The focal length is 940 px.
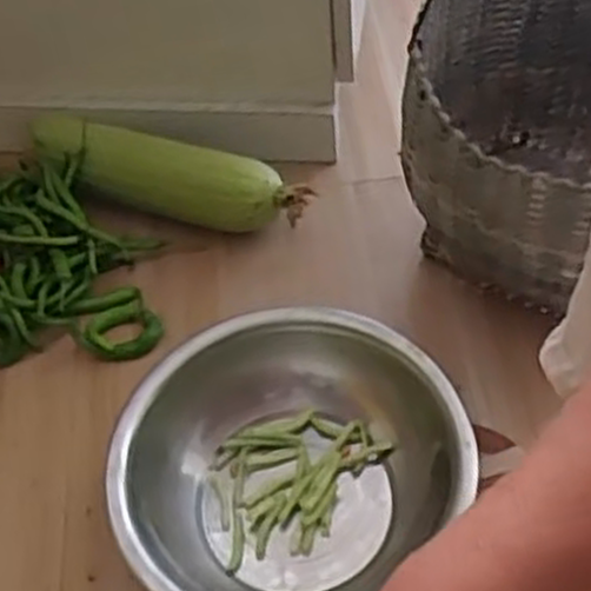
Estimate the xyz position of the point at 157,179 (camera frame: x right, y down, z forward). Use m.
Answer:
(-0.141, -0.119, 0.954)

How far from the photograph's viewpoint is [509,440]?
78.1cm

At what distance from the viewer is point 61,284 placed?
0.92m

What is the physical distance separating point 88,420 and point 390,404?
0.27 metres

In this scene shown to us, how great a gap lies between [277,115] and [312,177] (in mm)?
78

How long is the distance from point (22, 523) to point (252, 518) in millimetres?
192

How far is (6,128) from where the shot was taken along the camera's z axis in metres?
1.06

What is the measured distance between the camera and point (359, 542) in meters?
0.77

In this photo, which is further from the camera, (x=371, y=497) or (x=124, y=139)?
(x=124, y=139)

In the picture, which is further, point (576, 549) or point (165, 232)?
point (165, 232)

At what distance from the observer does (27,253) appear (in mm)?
919

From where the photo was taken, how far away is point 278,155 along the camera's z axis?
103.3 cm

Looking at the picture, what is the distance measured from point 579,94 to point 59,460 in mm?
634

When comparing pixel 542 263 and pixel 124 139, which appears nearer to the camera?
pixel 542 263

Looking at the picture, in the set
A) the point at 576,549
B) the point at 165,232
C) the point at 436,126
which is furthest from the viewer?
the point at 165,232

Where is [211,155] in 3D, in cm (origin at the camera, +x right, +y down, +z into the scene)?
(-8.6, -14.3, 95.5)

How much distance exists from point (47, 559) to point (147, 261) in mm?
311

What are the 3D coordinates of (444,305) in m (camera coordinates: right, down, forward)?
(0.144, 0.009, 0.909)

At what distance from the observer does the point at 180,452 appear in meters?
0.76

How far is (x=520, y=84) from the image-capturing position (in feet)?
3.25

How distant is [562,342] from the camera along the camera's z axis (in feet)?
1.99

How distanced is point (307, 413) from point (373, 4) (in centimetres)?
58.7

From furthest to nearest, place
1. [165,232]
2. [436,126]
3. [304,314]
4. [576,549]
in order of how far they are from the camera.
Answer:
[165,232] > [304,314] > [436,126] > [576,549]
